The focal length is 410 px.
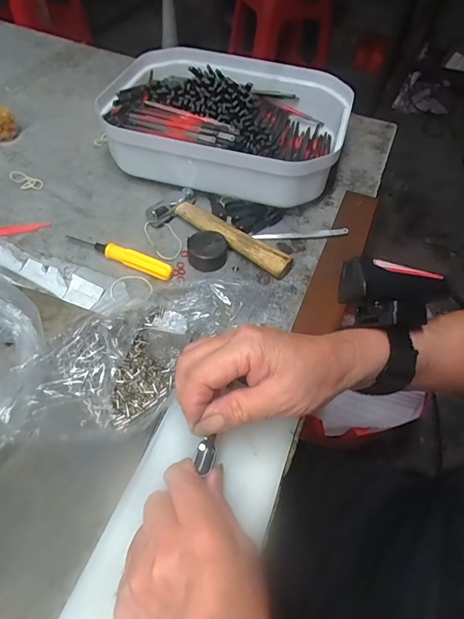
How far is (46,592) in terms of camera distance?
241 millimetres

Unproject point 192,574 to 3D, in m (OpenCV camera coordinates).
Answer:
(-0.019, 0.125, 0.192)

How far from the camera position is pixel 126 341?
0.334m

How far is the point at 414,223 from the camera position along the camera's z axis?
1.526m

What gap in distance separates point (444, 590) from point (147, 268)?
316 millimetres

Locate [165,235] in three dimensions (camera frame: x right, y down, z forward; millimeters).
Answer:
(-70, -78, 430)

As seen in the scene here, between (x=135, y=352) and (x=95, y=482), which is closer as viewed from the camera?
(x=95, y=482)

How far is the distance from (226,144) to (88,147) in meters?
0.194

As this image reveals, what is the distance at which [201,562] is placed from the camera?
19.4 centimetres

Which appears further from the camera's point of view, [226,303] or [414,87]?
[414,87]

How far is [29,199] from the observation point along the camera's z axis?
0.453 m

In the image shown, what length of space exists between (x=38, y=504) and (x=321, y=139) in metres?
0.516

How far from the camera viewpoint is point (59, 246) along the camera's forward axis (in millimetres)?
413

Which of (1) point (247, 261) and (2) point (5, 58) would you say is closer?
(1) point (247, 261)

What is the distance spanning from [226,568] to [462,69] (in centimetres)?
252.3

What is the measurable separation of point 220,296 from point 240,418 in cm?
15.0

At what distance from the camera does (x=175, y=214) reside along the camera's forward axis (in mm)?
444

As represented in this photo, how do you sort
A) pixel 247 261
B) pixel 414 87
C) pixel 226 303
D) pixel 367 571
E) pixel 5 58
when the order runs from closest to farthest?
pixel 367 571, pixel 226 303, pixel 247 261, pixel 5 58, pixel 414 87

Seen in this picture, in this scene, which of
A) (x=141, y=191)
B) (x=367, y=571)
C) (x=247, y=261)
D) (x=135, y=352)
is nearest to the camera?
(x=367, y=571)

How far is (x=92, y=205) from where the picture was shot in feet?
1.482

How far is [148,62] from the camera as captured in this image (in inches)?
21.33

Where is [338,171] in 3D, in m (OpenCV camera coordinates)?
(0.136, -0.176, 0.520)

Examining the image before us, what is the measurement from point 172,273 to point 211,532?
238 millimetres
